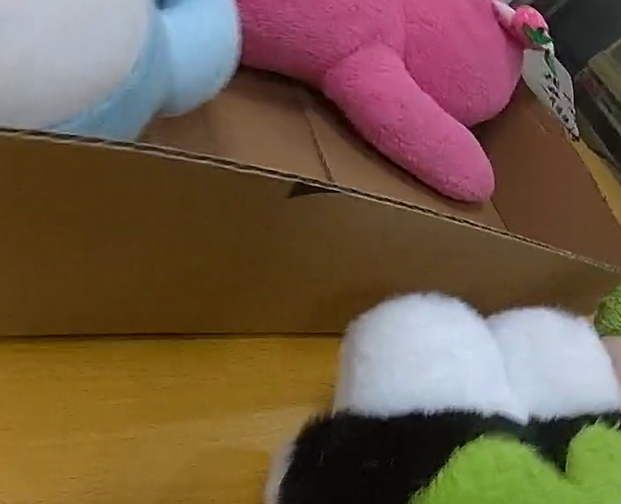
Operator: How far from the camera would you say the spot at column 371, row 328 is? Reply in plain English.
Robot: Approximately 14.6 centimetres.
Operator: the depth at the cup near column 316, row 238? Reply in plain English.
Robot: No cup in view, so I can't say.
Operator: How far away does the pink plush near column 356, row 32 sit from the point where this was shot? Reply in plain English.
Robot: Maybe 28.7 centimetres.
Operator: Find the distance between the spot at column 323, row 9 and the camera. Reply in plain English.
Robot: It's 26.9 centimetres away.
